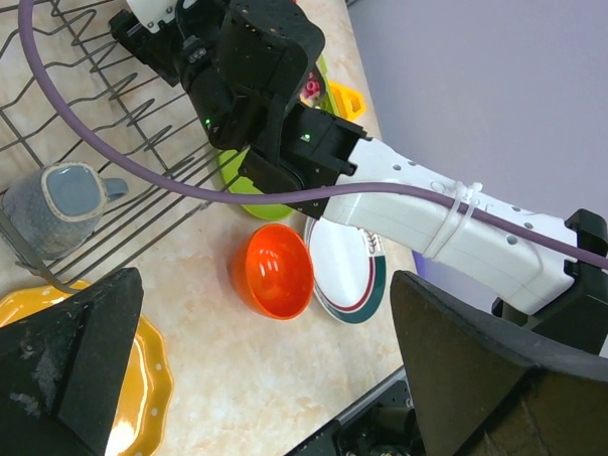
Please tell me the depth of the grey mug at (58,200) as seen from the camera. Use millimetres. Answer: About 277 mm from the camera.
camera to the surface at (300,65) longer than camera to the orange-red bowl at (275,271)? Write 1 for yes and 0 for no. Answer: 0
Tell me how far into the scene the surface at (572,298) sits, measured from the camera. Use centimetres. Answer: 31 cm from the camera.
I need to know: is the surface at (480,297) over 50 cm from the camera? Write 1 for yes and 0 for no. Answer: 1
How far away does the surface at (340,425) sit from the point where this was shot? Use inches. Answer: Depth: 24 in.
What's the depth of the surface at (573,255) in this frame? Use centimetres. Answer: Close to 32 cm.
